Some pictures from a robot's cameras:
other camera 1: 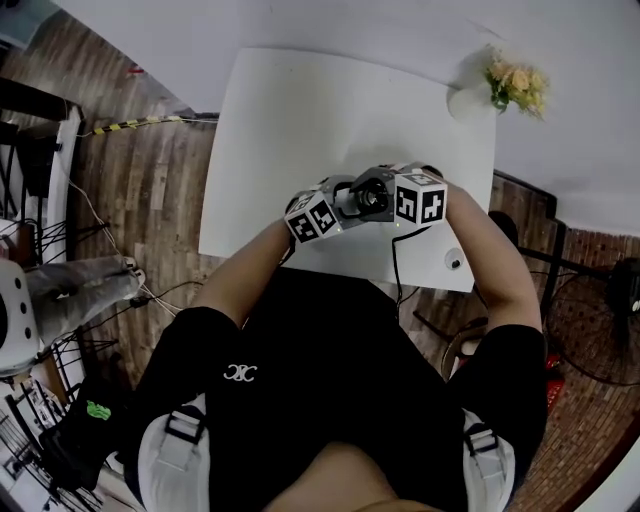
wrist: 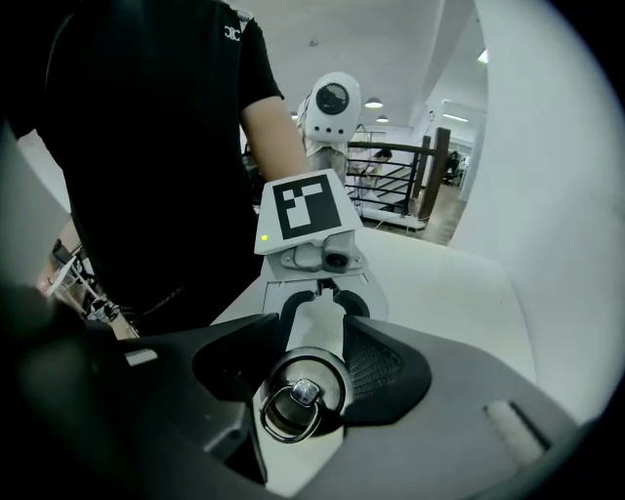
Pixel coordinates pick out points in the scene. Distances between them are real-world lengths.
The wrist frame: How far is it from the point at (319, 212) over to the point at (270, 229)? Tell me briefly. They're about 4.1 centimeters apart.
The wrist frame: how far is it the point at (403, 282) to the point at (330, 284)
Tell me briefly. Approximately 20.4 centimeters.
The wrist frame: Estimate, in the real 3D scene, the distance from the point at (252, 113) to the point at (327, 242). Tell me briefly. I'd say 26.7 centimeters.
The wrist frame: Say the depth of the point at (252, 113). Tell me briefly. Around 19.3 centimeters.
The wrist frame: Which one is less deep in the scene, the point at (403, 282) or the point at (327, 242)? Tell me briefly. The point at (327, 242) is in front.
